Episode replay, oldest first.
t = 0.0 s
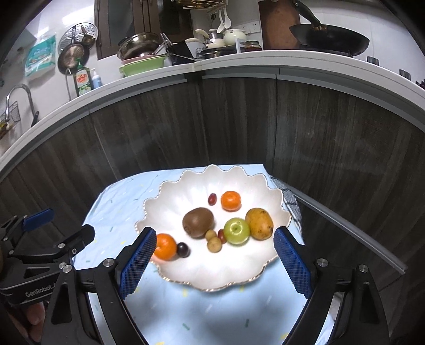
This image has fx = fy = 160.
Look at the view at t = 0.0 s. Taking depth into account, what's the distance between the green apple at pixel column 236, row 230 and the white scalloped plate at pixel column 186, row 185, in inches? 6.8 inches
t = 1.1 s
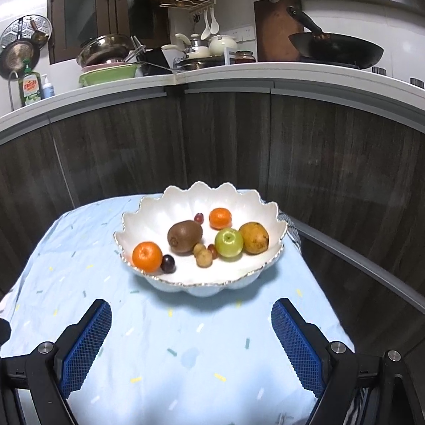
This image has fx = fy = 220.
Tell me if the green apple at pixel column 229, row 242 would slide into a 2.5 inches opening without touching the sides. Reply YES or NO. YES
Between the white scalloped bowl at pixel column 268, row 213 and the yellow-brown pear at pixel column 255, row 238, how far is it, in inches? 2.8 inches
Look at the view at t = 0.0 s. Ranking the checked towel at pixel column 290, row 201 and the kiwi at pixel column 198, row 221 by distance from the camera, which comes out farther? the checked towel
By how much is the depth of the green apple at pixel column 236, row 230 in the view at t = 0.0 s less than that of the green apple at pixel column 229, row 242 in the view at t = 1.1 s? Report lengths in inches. 3.0 inches
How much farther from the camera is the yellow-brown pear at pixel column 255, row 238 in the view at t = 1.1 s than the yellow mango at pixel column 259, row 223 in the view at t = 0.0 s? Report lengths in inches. 2.9 inches
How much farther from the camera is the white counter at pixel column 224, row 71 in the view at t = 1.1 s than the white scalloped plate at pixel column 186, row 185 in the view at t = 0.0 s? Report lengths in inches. 2.9 inches
